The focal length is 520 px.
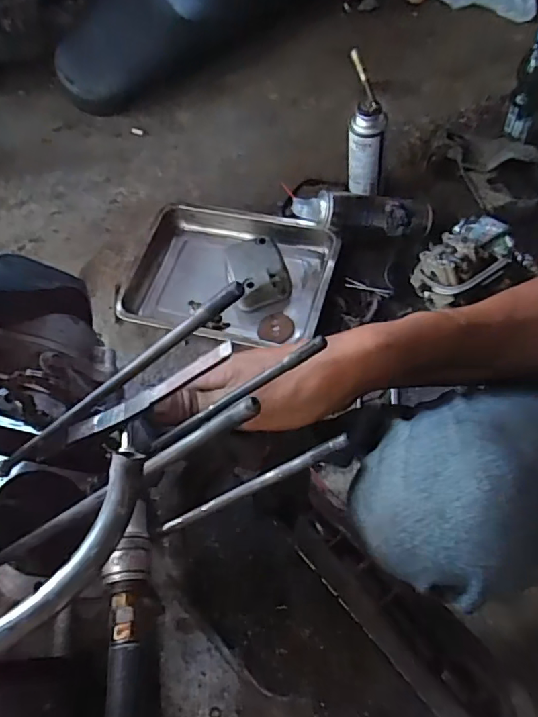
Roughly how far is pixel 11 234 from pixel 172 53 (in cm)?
55.1

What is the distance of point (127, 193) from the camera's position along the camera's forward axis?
43.91 inches

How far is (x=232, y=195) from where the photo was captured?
1058 mm

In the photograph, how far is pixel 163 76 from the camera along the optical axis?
122.7 centimetres

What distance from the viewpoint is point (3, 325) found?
0.334 meters

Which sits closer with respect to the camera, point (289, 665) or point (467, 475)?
point (467, 475)

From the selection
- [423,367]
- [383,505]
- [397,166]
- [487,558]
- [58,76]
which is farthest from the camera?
[58,76]

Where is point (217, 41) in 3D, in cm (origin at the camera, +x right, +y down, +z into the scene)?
(-11.4, -72.4, 123.1)

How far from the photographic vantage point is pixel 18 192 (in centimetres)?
111.8

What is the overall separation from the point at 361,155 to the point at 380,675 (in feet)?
2.590

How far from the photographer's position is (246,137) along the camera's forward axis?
1141 millimetres

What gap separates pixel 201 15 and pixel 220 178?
40.9 cm

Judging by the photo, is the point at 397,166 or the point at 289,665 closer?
the point at 289,665

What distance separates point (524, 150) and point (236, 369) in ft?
2.856

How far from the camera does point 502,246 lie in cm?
86.2

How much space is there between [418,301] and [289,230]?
26.5cm

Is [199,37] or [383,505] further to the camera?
[199,37]

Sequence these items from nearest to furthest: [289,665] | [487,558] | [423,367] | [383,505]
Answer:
[487,558]
[383,505]
[423,367]
[289,665]

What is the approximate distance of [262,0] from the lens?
1.255 metres

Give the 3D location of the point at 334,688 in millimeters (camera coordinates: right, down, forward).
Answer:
(49, 243, 378)

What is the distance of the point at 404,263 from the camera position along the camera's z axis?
2.945 feet

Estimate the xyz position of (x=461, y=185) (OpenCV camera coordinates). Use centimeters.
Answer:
(37.9, -33.9, 101.8)

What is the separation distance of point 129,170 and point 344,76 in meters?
0.529
